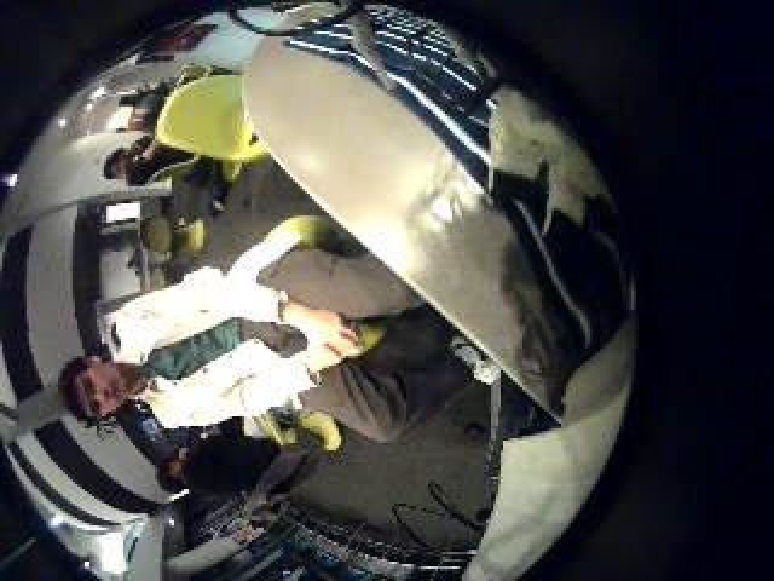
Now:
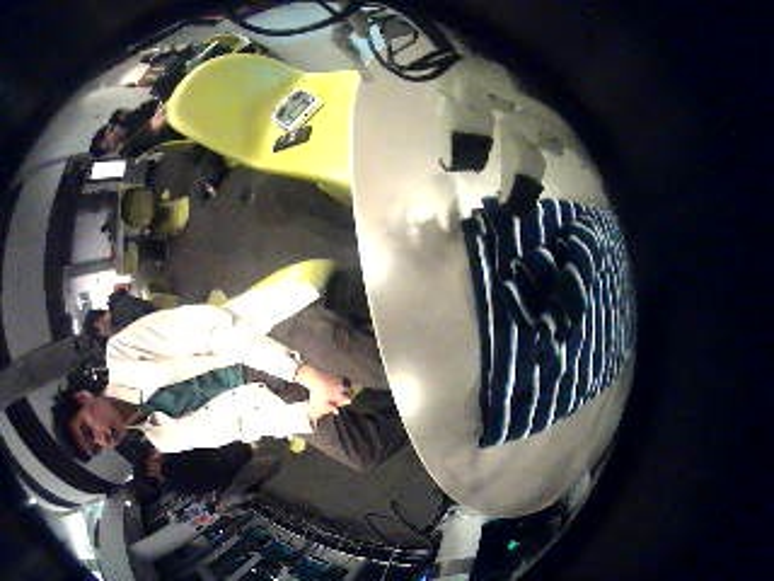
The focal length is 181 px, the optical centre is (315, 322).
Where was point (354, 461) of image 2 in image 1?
[373, 427]
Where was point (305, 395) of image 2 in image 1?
[304, 345]
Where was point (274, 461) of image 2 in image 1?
[302, 457]
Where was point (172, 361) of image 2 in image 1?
[170, 319]
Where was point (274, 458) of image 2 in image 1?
[301, 454]
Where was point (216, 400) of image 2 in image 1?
[214, 362]
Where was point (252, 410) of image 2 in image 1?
[251, 371]
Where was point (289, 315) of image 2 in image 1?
[272, 259]
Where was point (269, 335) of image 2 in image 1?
[257, 281]
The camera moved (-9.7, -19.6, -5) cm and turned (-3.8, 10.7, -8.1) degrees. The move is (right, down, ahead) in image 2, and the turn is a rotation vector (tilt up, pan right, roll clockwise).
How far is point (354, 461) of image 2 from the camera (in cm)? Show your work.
Match in image 1: (373, 427)
Lens distortion: too large to triangulate
Depth by eye ≈ 46.7 cm
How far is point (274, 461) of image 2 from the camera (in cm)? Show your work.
Match in image 1: (302, 457)
Lens distortion: too large to triangulate
Depth by eye ≈ 92.8 cm
